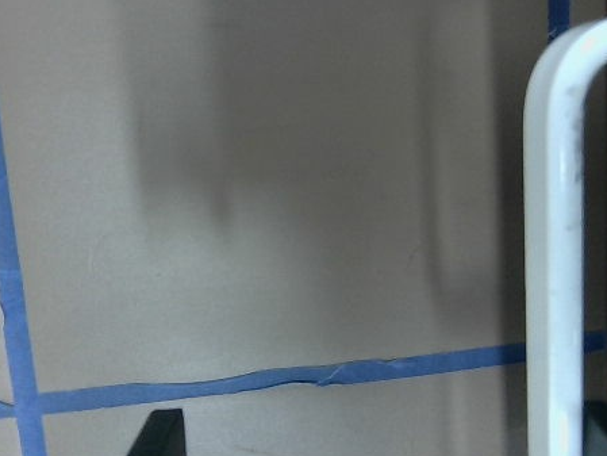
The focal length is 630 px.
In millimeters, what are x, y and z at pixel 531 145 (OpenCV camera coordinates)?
(55, -20, 150)

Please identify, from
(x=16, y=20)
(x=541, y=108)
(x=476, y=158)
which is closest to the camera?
(x=541, y=108)

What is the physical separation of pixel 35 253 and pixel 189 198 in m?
0.07

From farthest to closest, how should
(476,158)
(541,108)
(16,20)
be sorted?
(476,158) > (16,20) > (541,108)

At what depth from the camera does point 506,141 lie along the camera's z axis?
0.28 meters

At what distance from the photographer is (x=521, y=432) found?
30.8cm

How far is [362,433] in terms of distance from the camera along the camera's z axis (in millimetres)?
299

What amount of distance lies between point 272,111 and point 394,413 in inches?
5.96

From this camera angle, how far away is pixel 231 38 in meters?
0.26

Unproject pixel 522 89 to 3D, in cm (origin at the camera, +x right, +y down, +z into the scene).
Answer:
(9.7, -6.1, 27.3)

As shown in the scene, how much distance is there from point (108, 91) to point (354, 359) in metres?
0.16

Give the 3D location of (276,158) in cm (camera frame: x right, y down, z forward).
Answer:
(-1.2, -3.0, 26.8)

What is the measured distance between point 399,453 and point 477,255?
102 millimetres

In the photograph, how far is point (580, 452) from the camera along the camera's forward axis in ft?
0.46

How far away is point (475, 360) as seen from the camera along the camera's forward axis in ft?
0.98

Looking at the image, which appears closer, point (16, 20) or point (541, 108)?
point (541, 108)

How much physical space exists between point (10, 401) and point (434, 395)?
0.19m

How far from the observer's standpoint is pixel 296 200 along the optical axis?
0.894 feet

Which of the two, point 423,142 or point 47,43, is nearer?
point 47,43

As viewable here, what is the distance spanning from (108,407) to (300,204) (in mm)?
123

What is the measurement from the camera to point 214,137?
10.37 inches

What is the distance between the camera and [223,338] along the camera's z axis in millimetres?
282
